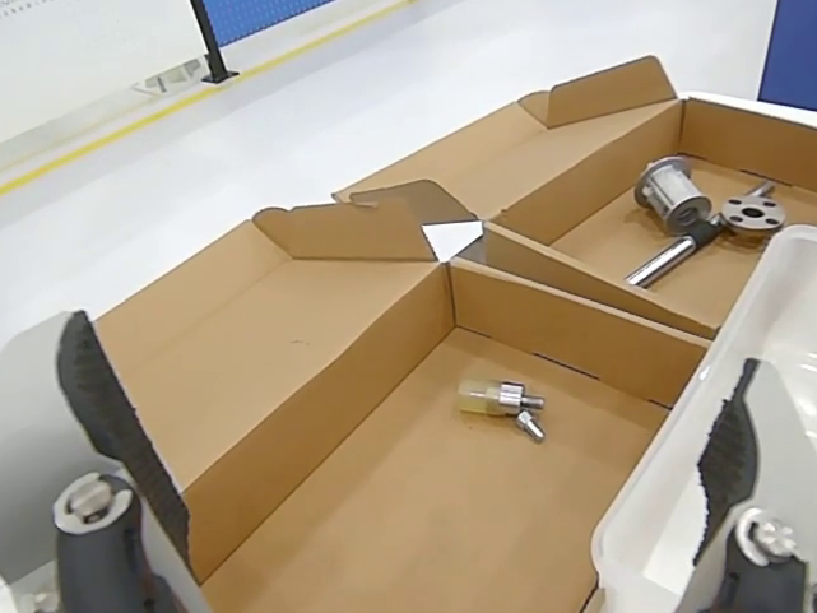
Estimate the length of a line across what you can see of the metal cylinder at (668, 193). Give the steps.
True size ~ 7.4 cm
Edge pixels: (651, 165), (691, 230)
Apparent size = sqrt((691 - 651)**2 + (230 - 165)**2) = 76 px
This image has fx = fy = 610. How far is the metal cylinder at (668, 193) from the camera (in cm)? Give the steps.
Distance = focal length * true size / apparent size = 610 * 7.4 / 76 = 59.4 cm
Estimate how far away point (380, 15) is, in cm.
336.6
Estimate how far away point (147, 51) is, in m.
2.662
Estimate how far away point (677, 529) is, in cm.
34.4
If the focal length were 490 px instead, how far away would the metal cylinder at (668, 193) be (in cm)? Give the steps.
Distance = focal length * true size / apparent size = 490 * 7.4 / 76 = 47.7 cm
